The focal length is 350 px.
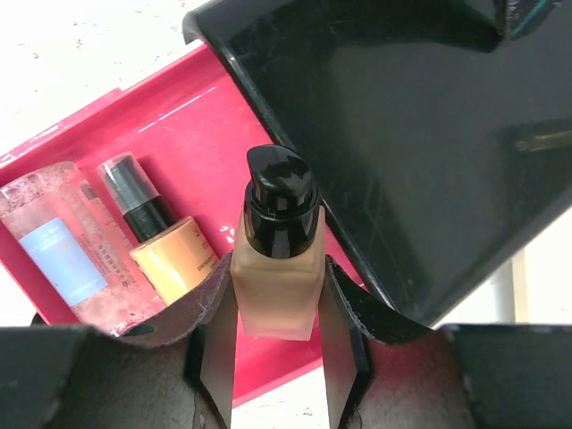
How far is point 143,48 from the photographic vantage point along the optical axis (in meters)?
0.295

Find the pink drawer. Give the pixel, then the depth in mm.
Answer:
(179,125), 190 mm

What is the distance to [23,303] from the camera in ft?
0.934

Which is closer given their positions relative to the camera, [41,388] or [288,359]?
[41,388]

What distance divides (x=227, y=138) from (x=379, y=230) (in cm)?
9.6

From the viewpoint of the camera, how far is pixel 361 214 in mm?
151

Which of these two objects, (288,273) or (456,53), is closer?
(288,273)

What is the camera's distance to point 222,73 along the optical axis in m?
0.182

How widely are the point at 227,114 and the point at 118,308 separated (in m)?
0.115

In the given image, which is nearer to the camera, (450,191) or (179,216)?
(450,191)

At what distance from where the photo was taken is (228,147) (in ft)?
0.637

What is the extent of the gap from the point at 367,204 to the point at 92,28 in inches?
10.97

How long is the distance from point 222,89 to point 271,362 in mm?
156

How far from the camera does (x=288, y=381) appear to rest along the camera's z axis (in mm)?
190

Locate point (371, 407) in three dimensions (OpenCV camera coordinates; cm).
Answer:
(1.6, 3.5, 6.3)

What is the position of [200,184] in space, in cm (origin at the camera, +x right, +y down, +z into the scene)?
(-4.7, -1.7, 19.8)

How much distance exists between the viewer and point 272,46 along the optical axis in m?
0.138

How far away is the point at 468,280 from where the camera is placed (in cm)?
17.1

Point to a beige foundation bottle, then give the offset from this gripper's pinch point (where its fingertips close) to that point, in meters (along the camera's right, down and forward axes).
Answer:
(277, 268), offset (0.000, -0.003, -0.034)
